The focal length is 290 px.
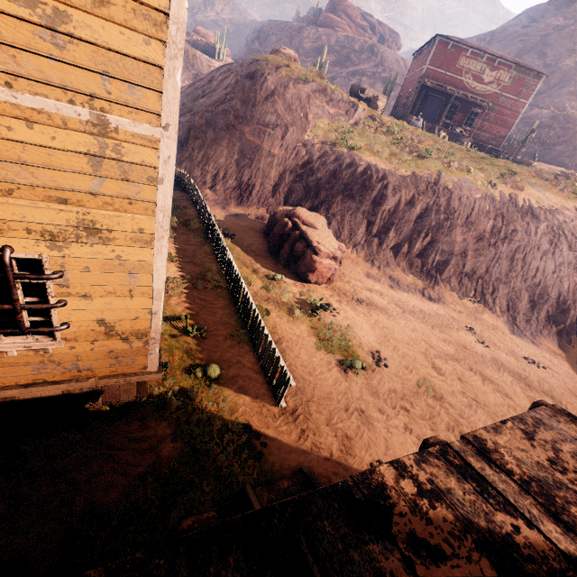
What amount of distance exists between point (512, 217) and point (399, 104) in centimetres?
2226

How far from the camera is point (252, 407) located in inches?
253

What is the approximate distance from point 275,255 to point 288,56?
60.9 ft

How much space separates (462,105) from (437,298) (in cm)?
2328

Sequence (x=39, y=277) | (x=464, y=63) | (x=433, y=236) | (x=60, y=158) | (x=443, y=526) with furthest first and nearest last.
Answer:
(x=464, y=63) > (x=433, y=236) > (x=39, y=277) > (x=60, y=158) > (x=443, y=526)

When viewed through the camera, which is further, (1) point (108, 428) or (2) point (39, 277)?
(1) point (108, 428)

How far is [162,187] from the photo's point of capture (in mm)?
3564

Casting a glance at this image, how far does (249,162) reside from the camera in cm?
1805

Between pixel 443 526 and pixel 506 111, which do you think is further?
pixel 506 111

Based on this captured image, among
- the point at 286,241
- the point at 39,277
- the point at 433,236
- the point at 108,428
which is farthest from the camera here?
the point at 433,236

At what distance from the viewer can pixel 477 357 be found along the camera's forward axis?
35.7 feet

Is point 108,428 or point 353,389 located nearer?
point 108,428

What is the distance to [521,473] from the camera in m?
2.26

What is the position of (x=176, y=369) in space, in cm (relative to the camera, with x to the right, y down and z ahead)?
(-259, 186, 666)

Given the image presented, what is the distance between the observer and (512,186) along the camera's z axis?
17156mm

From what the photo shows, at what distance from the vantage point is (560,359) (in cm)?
1284

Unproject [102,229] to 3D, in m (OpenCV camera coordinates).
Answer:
(-2.33, -0.74, 3.62)

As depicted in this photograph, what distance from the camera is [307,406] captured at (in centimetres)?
689

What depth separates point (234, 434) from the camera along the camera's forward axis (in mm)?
5719

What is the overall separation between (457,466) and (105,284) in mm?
4487

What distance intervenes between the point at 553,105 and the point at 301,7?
6530cm

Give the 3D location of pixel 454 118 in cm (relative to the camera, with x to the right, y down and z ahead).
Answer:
(1582, -1616, 2744)

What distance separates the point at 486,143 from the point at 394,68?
111 feet
